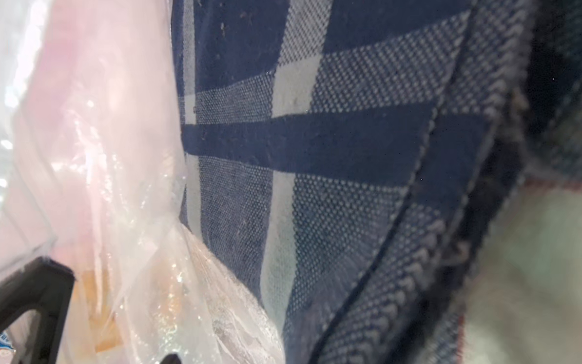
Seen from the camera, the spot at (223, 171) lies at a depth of 21.2 centimeters.
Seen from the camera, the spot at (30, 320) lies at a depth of 12.6 centimeters.
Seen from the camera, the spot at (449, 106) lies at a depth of 9.6 centimeters.
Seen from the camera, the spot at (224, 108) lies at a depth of 20.0 centimeters.
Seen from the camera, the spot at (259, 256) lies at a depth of 17.8 centimeters.
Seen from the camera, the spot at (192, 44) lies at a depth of 23.9 centimeters.
